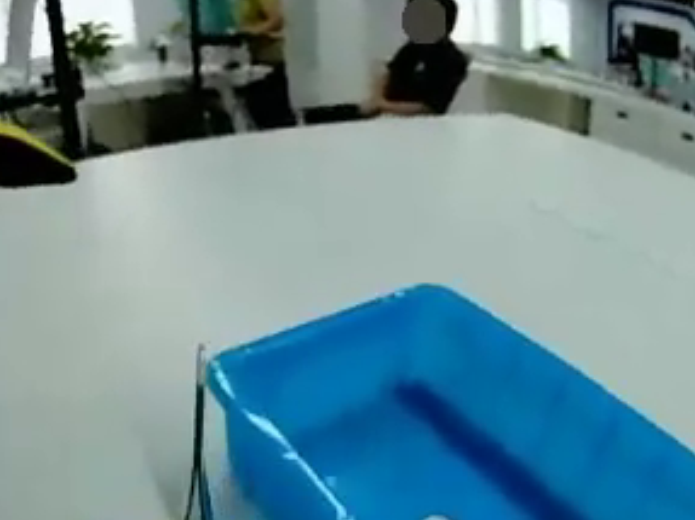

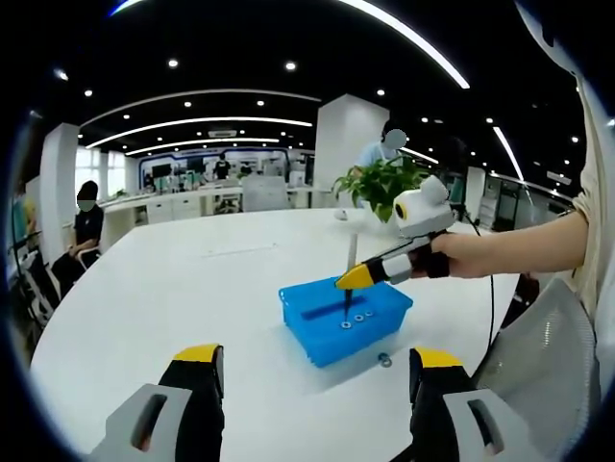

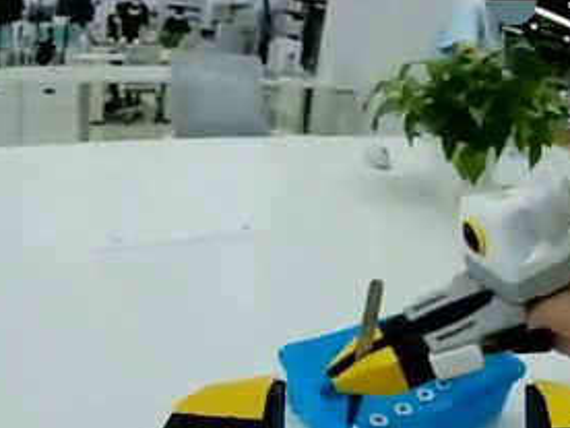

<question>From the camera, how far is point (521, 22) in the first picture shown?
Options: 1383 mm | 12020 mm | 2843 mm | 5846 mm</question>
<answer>5846 mm</answer>
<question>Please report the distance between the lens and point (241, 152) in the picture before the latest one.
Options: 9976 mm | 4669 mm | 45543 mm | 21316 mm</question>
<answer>4669 mm</answer>
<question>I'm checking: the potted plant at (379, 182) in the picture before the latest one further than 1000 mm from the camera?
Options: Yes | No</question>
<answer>No</answer>
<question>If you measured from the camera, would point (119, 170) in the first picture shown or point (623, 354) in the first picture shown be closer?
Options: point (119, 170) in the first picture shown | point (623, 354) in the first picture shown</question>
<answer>point (623, 354) in the first picture shown</answer>
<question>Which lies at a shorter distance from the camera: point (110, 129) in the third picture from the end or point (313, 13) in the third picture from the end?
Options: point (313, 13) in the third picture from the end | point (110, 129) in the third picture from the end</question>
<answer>point (110, 129) in the third picture from the end</answer>
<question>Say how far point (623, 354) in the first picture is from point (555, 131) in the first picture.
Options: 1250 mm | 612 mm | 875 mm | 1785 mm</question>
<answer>875 mm</answer>
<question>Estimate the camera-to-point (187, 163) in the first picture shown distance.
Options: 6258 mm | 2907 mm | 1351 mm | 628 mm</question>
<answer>628 mm</answer>
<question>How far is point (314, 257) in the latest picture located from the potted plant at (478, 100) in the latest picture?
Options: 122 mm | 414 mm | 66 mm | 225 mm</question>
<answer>414 mm</answer>
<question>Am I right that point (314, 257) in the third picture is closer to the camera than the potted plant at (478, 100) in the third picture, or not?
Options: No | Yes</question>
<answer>Yes</answer>
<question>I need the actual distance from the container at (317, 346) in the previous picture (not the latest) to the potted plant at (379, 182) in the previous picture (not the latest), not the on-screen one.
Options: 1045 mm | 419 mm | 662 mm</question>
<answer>662 mm</answer>
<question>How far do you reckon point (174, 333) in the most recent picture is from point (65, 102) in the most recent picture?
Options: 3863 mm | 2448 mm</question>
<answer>2448 mm</answer>
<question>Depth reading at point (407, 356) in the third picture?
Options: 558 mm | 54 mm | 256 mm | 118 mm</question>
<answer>256 mm</answer>
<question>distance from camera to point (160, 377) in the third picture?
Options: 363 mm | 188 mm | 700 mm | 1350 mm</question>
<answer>363 mm</answer>
